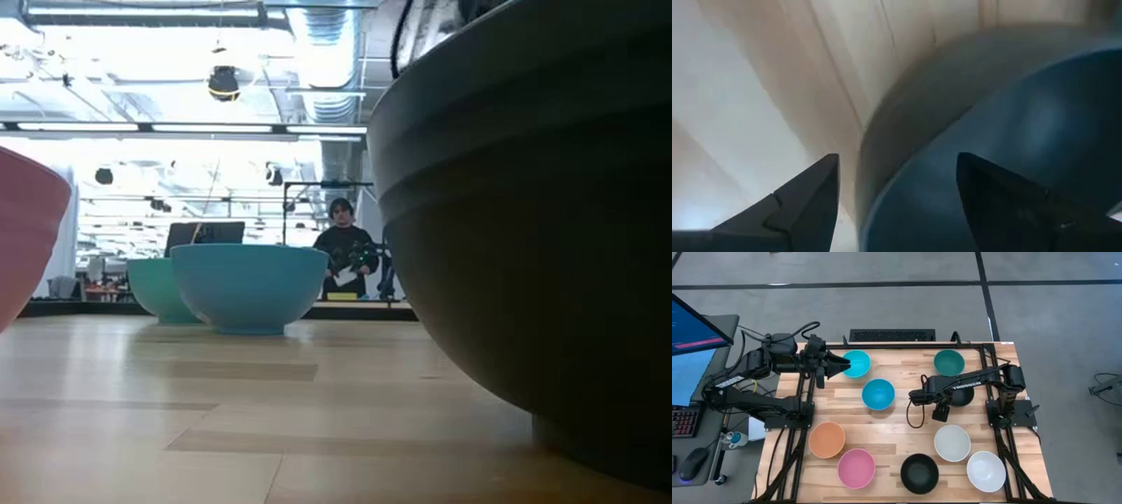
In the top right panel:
Prompt: What's the along-axis gap between the gripper tips and the dark bowl at pixel (1012,128) (centimeters)?
Response: 7.8

Prompt: How much do the fingers need to go left or right to get in line with the dark bowl at pixel (1012,128) (centimeters)? Count right as positive.
Response: 7.7

